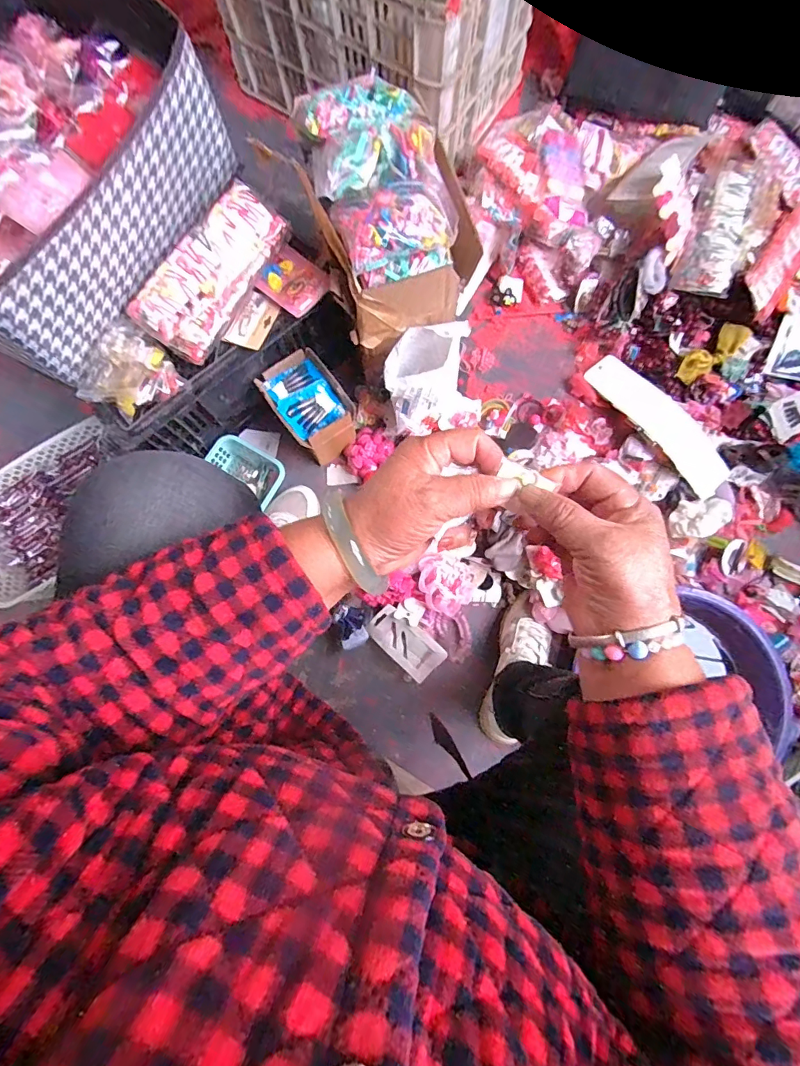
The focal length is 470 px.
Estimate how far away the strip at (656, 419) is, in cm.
80.6
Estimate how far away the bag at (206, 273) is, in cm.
62.5
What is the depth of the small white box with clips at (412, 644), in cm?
74.7
